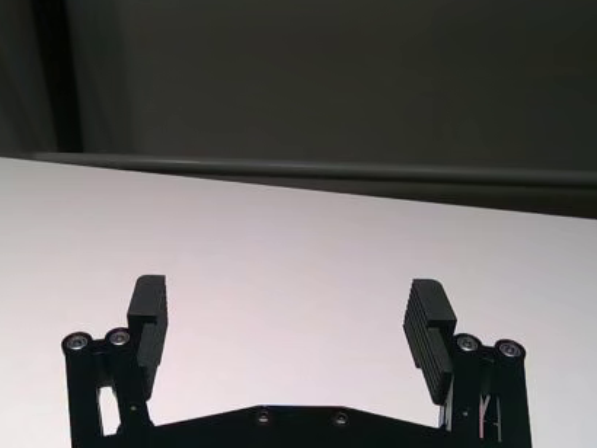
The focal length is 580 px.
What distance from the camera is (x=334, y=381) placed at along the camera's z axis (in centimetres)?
29.0

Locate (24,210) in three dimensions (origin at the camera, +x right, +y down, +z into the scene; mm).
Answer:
(-209, -11, 420)

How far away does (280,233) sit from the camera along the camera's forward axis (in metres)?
0.407

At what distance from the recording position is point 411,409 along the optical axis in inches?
10.95

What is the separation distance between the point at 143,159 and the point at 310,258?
1.501ft

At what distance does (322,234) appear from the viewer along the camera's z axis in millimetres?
410

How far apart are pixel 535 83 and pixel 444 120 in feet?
0.450

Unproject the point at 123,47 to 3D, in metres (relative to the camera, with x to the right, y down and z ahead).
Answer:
(-0.275, -0.278, 0.878)

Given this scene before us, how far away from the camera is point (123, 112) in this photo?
93.6 centimetres

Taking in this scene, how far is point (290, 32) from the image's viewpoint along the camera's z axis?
2.806ft

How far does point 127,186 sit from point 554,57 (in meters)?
0.686

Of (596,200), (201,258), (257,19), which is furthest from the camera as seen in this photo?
(596,200)

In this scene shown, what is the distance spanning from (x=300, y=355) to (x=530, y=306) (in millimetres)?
145

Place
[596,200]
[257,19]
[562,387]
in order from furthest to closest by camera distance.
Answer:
[596,200] → [257,19] → [562,387]

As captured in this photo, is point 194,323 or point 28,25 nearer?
point 194,323

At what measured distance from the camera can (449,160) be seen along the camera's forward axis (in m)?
0.957

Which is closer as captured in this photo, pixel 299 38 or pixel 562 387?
pixel 562 387

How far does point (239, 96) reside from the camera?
91.0 cm

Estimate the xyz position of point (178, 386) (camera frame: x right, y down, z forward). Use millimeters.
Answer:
(-60, 81, 281)

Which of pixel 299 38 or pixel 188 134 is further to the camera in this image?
pixel 188 134

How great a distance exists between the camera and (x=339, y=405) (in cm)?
27.7

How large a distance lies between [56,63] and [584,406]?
91.5cm

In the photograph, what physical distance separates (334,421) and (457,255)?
0.965 ft
